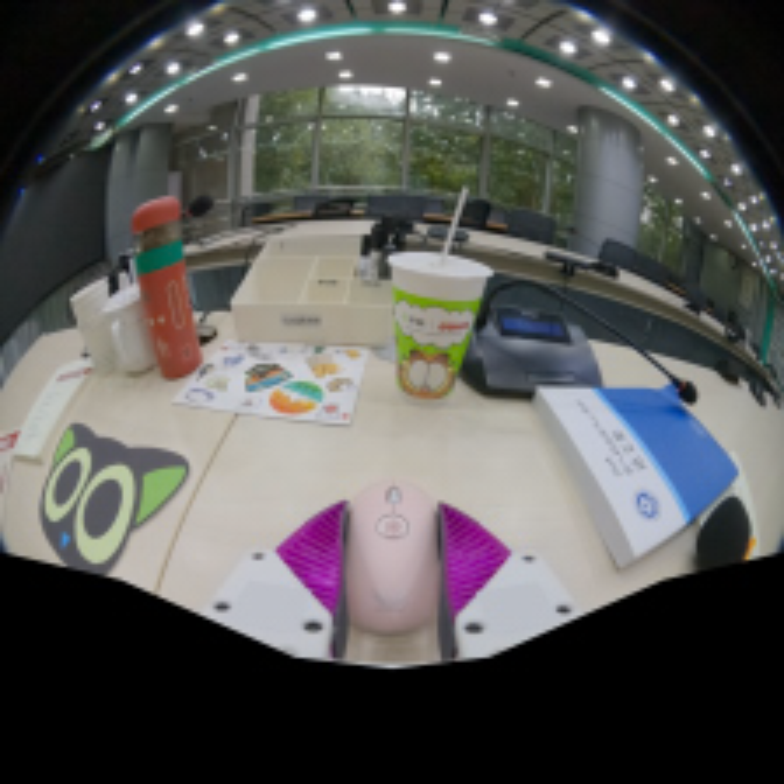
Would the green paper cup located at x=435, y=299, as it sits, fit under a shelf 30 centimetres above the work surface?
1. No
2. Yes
2. Yes
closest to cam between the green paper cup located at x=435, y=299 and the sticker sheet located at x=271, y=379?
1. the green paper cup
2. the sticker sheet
1. the green paper cup
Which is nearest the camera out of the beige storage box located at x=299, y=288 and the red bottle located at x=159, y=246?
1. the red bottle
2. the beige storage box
1. the red bottle
